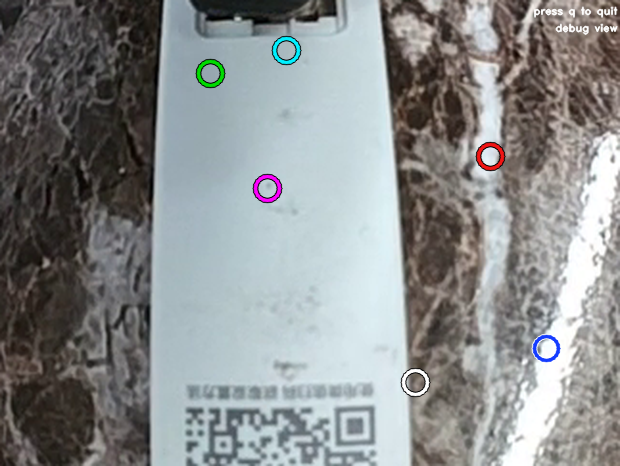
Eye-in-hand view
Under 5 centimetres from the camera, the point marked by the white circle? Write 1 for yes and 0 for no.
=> 0
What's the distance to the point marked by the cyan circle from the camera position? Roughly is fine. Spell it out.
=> ten centimetres
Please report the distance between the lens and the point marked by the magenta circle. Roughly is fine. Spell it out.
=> nine centimetres
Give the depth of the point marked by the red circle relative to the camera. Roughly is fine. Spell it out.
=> twelve centimetres
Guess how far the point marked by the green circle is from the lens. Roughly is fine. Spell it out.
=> ten centimetres
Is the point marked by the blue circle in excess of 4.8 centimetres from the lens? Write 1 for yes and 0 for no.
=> 1
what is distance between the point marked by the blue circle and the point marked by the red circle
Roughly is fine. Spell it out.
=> four centimetres
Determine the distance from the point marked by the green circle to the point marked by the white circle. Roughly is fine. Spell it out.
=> six centimetres
